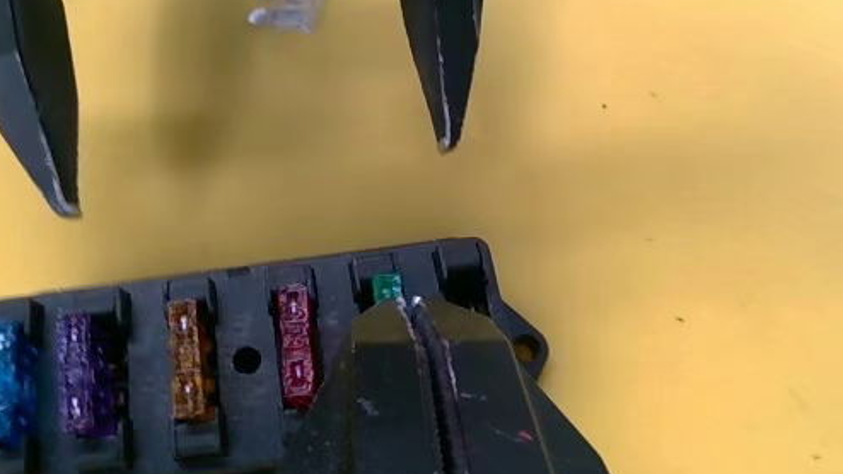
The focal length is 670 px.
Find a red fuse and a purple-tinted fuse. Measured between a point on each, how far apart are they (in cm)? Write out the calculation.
Red fuse: pixel (292, 299), depth ≈ 11.9 cm
Purple-tinted fuse: pixel (87, 398), depth ≈ 11.2 cm
Gap in the image plane ≈ 3.8 cm
Depth gap = 11.9 − 11.2 = 0.7 cm
Distance = √(gap in the image plane² + depth gap²) = √(3.8² + 0.7²) = 3.9 cm
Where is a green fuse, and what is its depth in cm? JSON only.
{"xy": [383, 283], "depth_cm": 12.0}
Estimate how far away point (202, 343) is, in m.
0.115
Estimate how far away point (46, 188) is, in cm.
12.6
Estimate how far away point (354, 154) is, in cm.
15.7
